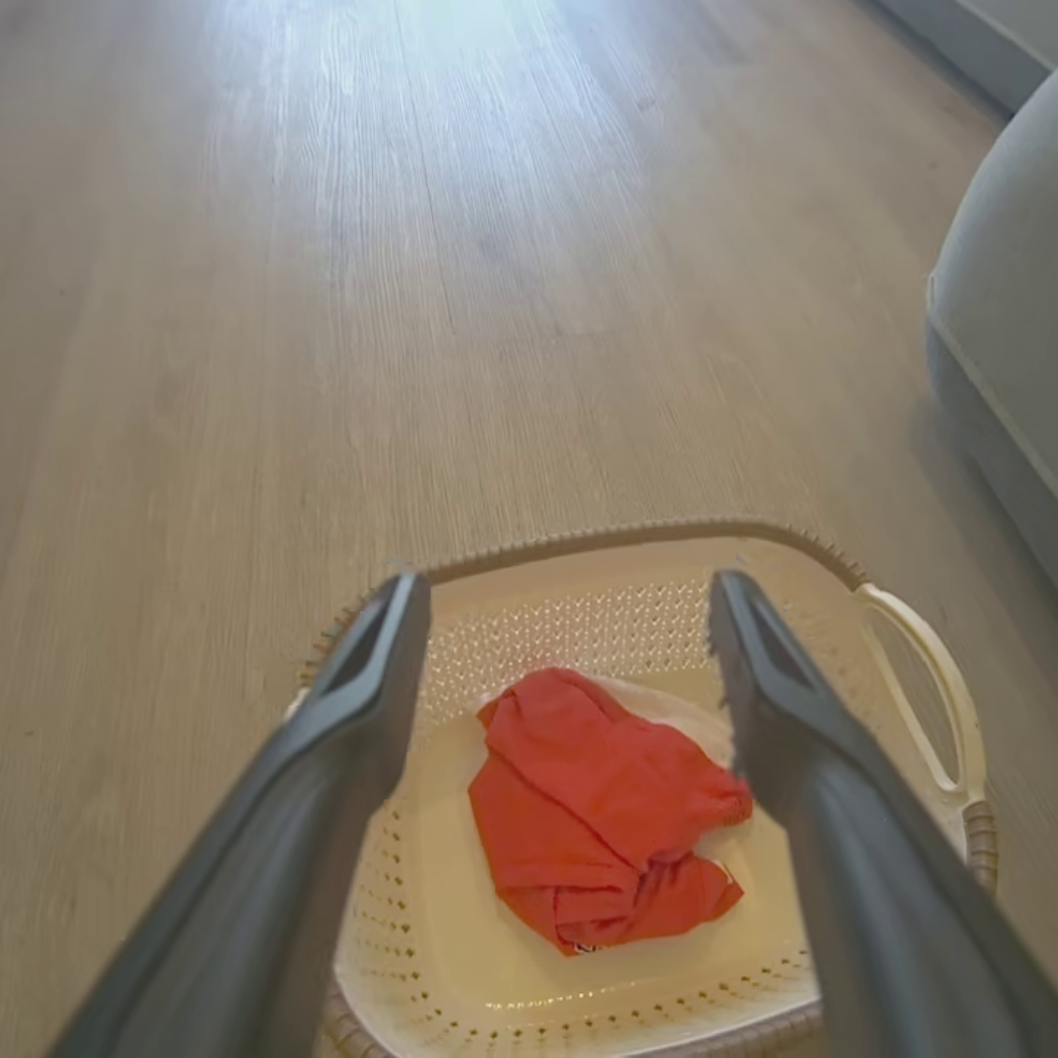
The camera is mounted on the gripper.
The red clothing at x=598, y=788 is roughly sixteen centimetres across.
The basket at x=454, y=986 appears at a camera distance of thirty-eight centimetres.
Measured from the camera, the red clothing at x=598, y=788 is forty centimetres away.
